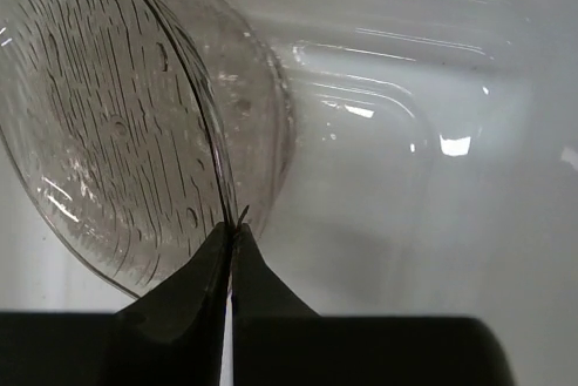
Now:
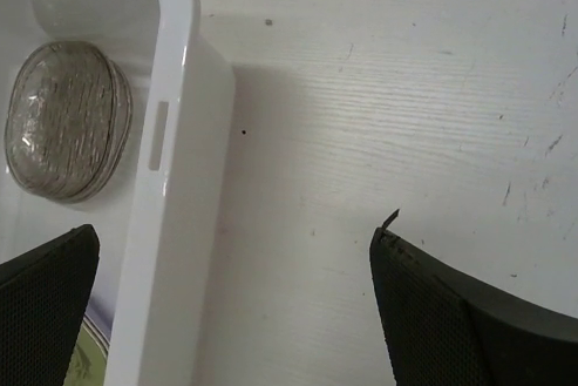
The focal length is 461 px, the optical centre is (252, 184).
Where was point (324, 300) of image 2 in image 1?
out of view
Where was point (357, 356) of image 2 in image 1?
out of view
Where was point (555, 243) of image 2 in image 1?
out of view
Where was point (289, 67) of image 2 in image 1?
out of view
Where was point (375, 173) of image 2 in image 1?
out of view
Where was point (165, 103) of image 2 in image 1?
out of view
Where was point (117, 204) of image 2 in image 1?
hidden
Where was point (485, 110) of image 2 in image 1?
out of view
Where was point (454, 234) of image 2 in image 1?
out of view
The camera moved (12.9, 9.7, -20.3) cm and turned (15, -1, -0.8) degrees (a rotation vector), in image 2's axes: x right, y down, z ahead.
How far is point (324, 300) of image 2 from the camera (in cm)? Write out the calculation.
Match in image 1: out of view, so can't triangulate
Depth by eye ≈ 35.8 cm
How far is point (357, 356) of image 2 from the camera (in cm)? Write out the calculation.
Match in image 1: out of view, so can't triangulate
Depth by eye ≈ 34.6 cm
